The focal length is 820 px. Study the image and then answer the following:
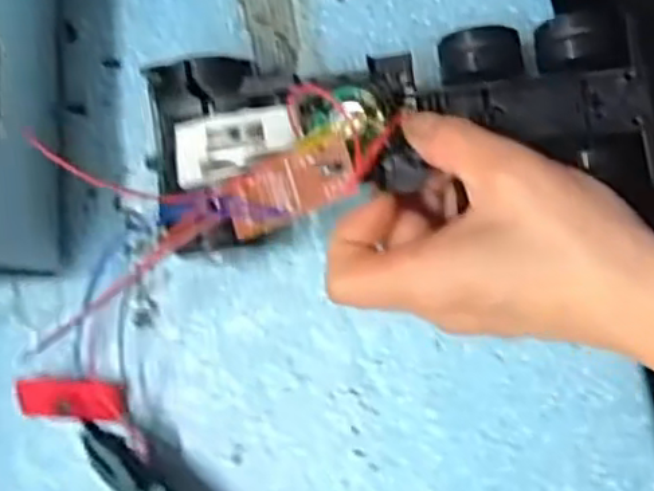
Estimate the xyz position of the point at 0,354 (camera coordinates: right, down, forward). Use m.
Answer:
(-0.123, 0.040, 0.361)

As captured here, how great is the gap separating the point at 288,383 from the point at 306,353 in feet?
0.043

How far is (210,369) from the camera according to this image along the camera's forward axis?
1.130ft

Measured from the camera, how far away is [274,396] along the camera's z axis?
338 millimetres

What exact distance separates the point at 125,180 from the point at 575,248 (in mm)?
196

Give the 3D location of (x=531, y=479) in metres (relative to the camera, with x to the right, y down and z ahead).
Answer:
(0.078, 0.088, 0.313)

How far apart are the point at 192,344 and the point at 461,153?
14.1 cm

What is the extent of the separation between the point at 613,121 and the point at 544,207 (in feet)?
0.220

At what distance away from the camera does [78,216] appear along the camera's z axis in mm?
360

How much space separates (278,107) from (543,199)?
10.9 centimetres

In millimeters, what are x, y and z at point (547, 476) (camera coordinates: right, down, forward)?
(84, 87, 312)

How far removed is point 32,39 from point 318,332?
0.539 feet

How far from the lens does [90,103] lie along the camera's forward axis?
362 millimetres

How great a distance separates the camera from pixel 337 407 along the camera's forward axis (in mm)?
332

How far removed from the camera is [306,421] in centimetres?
33.3

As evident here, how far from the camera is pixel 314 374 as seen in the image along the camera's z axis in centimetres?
33.5

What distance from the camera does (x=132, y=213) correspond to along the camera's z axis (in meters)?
0.356

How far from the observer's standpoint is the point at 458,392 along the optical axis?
0.321 m
